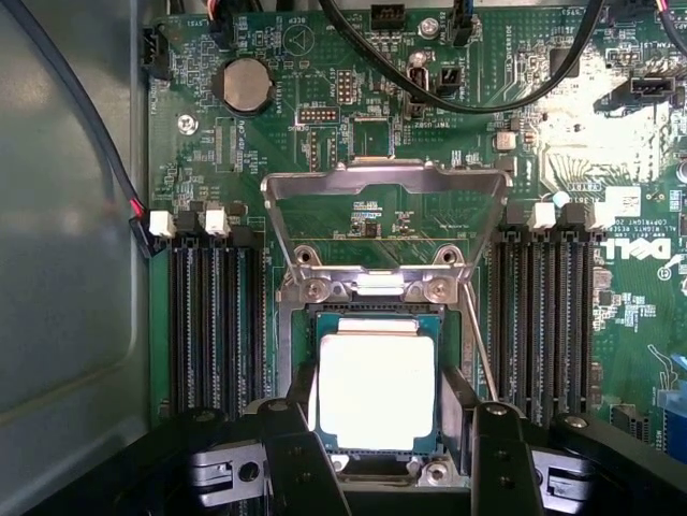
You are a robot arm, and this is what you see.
Give me the depth of the cpu @ x=376, y=390.
Answer:
150 mm
Depth of the socket @ x=468, y=342 from the viewer?
Answer:
162 mm
camera to the point at x=184, y=257 longer than camera to the point at x=284, y=433?
Answer:
Yes
What is the distance between the cpu @ x=376, y=390 and the socket @ x=468, y=342, measured point to point?
Answer:
41 mm
